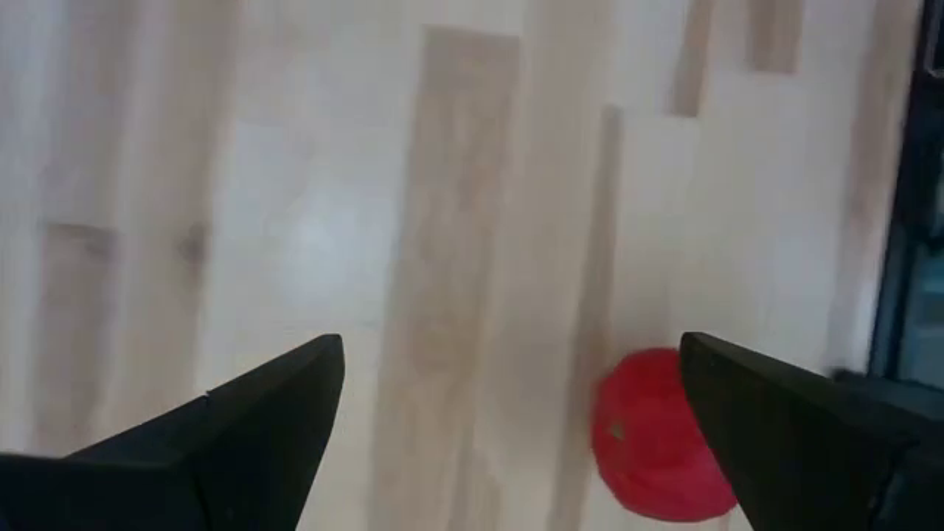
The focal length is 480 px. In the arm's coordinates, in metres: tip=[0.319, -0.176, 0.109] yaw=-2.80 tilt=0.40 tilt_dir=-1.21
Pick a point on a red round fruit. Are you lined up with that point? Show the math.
Red round fruit: pixel (660, 472)
Going straight down, the gripper lands at: (499, 322)
Error right in the image ~ 0.056 m
Error up in the image ~ -0.052 m
Image right, in the arm's axes = (cos(yaw), sin(yaw)) = (cos(-2.80), sin(-2.80)) = (-0.942, -0.335)
Image up, in the arm's axes = (-sin(yaw), cos(yaw)) = (0.335, -0.942)
Move = error right * image right + error up * image up = 0.056 * (-0.942, -0.335) + (-0.052) * (0.335, -0.942) = (-0.070, 0.030) m
Target = tip + move = (0.319, -0.176) + (-0.070, 0.030) = (0.249, -0.146) m
Length of the move = sqrt((-0.070)**2 + 0.030**2) = 0.076 m
Lined up (within 0.02 m)? 0.076 >= 0.02, so no
